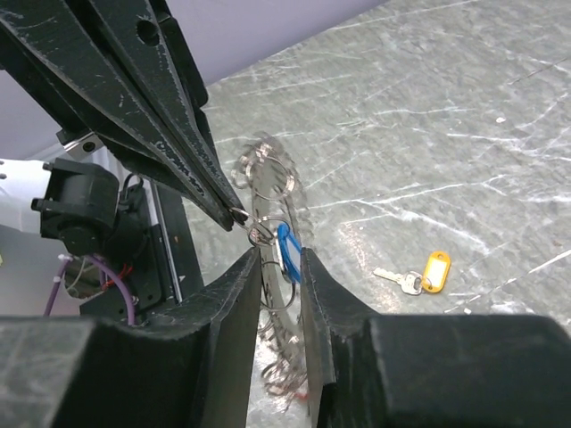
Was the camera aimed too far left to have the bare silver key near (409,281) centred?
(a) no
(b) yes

b

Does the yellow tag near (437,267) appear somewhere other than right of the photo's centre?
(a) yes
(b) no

b

